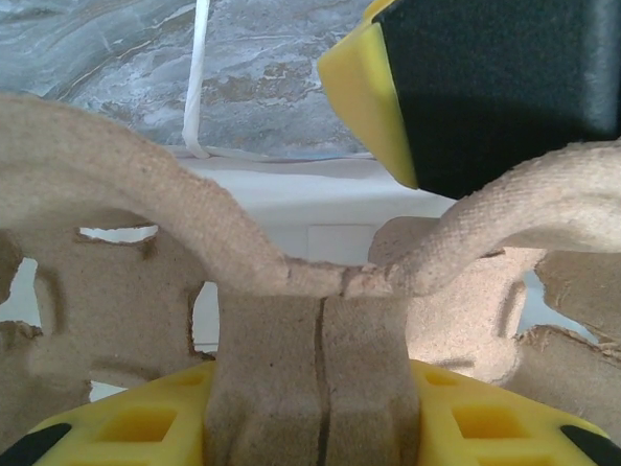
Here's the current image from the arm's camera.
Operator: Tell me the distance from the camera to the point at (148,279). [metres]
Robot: It's roughly 0.084 meters from the lens.
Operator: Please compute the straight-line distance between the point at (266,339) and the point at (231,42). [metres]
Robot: It's about 0.417 meters.
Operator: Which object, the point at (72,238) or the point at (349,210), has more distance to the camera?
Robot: The farther one is the point at (349,210).
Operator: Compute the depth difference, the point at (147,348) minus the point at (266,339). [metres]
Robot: The point at (147,348) sits 0.029 meters further back.
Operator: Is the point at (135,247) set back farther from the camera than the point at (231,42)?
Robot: no
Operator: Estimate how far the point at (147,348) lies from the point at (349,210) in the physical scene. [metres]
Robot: They're about 0.324 meters apart.
